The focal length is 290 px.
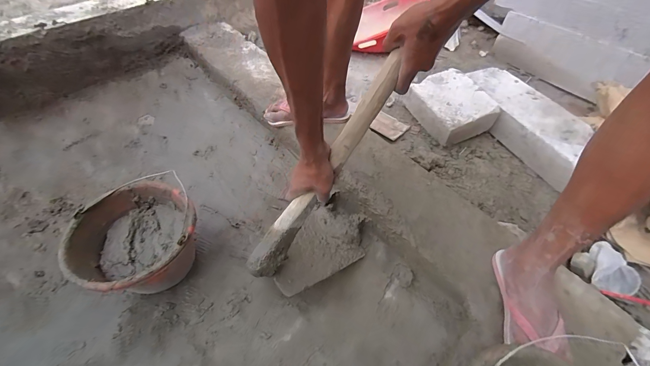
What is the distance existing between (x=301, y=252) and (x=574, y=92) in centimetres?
118.8

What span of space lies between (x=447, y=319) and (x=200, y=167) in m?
0.759

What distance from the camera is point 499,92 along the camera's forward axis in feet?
3.202

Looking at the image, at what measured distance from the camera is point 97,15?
97.3 centimetres

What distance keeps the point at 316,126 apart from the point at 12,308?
0.757m

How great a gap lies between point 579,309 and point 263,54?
3.737 ft

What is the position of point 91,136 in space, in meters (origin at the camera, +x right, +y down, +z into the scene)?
(-0.752, -0.151, 0.931)

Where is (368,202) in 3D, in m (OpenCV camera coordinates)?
(0.104, 0.047, 0.691)

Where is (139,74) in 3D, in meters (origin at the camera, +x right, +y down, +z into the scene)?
(-0.712, -0.415, 1.104)

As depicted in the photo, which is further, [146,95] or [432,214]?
[146,95]

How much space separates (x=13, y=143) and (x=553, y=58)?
1.893 metres

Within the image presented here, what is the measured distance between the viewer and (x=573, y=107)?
1082mm

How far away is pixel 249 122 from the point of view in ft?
3.188

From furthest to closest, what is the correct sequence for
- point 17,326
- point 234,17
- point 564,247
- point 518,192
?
point 234,17 > point 518,192 > point 17,326 > point 564,247

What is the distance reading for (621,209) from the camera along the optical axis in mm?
385

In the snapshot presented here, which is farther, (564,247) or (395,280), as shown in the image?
(395,280)

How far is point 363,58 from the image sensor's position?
125.8 centimetres

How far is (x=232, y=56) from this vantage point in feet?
3.531

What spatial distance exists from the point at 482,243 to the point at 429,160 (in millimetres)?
295

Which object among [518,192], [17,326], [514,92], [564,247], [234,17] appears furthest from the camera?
[234,17]

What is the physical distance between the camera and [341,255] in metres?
0.687

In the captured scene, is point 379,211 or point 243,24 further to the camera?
point 243,24

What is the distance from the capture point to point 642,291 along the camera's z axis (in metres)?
0.659
